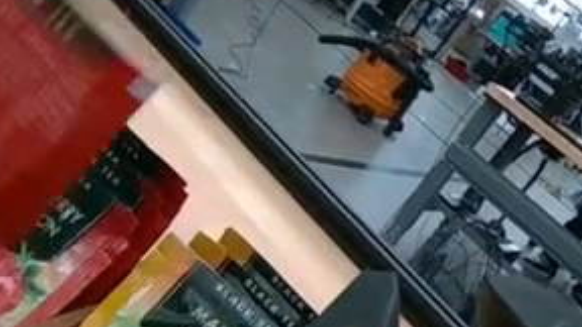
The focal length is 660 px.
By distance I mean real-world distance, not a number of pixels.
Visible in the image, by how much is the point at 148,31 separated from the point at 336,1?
409.8 centimetres

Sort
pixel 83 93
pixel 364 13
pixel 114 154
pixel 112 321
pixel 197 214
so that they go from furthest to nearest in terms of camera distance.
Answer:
pixel 364 13
pixel 197 214
pixel 114 154
pixel 112 321
pixel 83 93

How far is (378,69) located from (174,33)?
3604 mm

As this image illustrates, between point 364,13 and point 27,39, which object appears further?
point 364,13

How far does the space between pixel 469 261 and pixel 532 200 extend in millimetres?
676

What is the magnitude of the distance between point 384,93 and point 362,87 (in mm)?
145

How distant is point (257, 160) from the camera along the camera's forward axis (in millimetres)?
490

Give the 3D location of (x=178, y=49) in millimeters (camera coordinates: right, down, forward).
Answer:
(-89, -93, 552)

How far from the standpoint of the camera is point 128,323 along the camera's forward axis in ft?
0.62

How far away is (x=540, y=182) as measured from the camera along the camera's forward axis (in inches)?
114.04

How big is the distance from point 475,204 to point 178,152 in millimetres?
2589

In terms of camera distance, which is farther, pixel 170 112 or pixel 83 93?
pixel 170 112

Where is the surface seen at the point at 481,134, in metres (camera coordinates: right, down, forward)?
(0.827, -0.127, 2.736)

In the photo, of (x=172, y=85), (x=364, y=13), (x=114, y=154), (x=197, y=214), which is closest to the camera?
(x=114, y=154)

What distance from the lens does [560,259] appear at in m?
2.42

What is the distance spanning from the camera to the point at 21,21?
15.0 cm

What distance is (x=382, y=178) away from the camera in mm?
3485

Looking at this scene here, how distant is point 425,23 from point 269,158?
158.78 inches

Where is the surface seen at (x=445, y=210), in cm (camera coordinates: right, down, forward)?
(70.0, 21.3, 287.0)

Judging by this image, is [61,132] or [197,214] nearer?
[61,132]

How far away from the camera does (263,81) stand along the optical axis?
144.32 inches

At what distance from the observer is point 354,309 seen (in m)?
0.08

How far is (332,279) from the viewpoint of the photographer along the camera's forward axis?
1.314 ft
